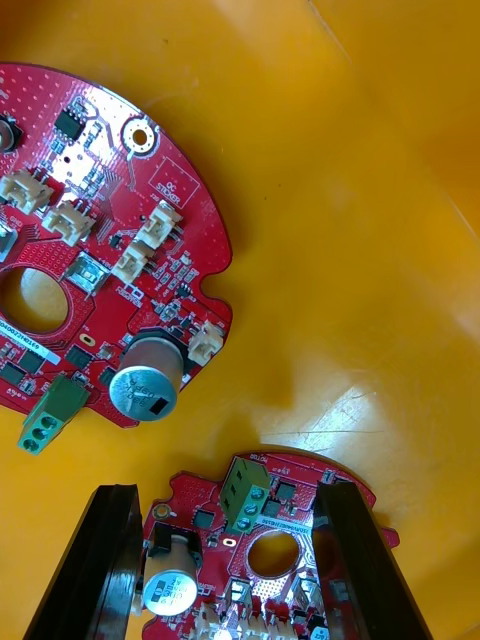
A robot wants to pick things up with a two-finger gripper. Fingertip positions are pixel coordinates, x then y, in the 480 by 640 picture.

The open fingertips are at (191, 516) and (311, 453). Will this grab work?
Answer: No

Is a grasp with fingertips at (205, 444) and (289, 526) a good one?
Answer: Yes

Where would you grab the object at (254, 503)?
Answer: [[201, 470], [290, 506]]

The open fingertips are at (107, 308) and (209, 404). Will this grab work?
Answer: Yes

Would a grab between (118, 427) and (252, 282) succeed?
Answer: Yes

